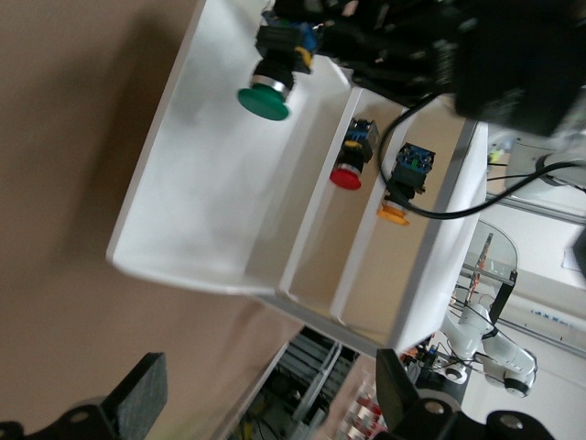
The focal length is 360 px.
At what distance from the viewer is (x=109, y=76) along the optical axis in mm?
321

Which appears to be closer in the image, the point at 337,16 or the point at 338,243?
the point at 337,16

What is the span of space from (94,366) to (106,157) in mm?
238

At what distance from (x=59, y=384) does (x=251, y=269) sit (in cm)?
23.4

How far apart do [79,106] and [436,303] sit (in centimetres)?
45.1

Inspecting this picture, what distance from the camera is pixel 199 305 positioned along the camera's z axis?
1.698ft

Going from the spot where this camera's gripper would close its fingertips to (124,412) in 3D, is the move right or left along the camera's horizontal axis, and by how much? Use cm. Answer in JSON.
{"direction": "left", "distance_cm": 4.5}

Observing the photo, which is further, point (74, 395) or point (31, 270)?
point (74, 395)

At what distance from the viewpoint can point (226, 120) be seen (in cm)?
34.9

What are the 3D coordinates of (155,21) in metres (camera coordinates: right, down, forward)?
(-0.136, -0.195, 0.340)

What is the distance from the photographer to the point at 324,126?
0.445m

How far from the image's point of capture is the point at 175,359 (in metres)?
0.511

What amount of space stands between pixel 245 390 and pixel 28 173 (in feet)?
1.899

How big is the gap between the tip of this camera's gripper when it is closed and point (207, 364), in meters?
0.468

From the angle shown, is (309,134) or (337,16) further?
(309,134)

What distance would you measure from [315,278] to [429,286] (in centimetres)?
12.2

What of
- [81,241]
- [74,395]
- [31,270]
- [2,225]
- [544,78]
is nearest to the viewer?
[544,78]

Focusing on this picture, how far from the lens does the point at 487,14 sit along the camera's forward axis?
0.153 metres

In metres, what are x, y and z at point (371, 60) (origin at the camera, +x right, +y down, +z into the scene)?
(0.045, -0.098, 0.212)

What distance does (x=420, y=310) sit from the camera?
0.362 meters

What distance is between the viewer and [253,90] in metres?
0.226

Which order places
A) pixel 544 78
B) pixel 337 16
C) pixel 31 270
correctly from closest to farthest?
pixel 544 78
pixel 337 16
pixel 31 270

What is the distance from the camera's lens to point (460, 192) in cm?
35.7

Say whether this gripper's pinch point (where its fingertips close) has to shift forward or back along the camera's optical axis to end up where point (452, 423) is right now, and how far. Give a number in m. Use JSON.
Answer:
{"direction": "back", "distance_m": 0.067}

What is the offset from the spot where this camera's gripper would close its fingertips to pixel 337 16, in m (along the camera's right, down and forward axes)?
(0.034, -0.179, 0.034)

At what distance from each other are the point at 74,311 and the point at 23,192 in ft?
0.439

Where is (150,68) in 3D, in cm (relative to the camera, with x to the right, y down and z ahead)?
(-14.4, -15.5, 35.0)
